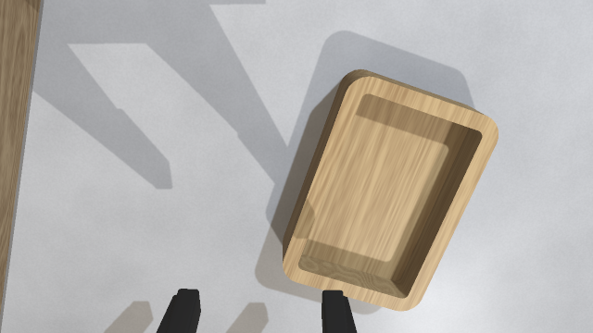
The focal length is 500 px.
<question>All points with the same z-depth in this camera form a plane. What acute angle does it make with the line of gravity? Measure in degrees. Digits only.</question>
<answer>72</answer>
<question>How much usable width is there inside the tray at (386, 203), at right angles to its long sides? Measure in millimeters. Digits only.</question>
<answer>43</answer>
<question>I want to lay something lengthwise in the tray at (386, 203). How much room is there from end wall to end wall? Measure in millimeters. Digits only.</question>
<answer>68</answer>
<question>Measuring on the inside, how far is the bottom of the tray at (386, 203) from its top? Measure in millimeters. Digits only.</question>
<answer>13</answer>
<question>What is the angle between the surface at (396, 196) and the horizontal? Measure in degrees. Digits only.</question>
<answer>0</answer>
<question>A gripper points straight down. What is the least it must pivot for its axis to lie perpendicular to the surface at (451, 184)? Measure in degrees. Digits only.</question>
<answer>90</answer>
